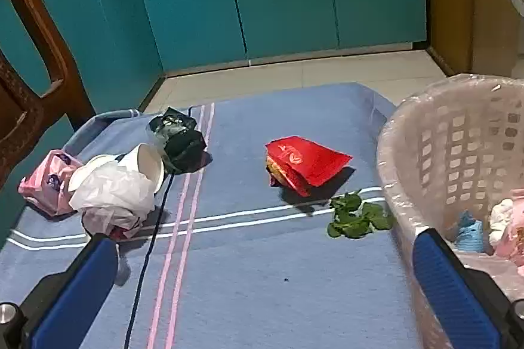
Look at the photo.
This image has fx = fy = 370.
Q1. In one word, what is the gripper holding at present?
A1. Nothing

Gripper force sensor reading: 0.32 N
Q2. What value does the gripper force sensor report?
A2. The gripper force sensor reports 0.32 N.

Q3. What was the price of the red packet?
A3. The photo cannot show that.

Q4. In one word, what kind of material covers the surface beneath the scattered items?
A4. Fabric

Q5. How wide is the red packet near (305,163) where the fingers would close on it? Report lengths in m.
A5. 0.061 meters.

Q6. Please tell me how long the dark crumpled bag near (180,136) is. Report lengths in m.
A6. 0.077 meters.

